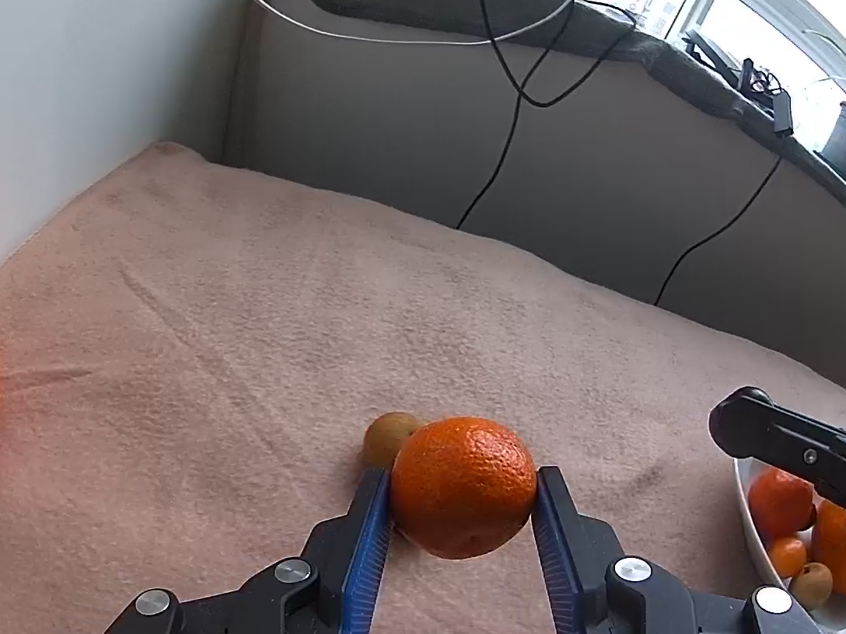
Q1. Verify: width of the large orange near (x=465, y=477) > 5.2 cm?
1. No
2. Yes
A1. 1

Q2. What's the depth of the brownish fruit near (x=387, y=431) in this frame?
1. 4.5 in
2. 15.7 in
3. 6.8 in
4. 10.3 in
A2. 3

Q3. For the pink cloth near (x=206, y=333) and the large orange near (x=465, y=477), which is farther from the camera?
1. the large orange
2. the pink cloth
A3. 2

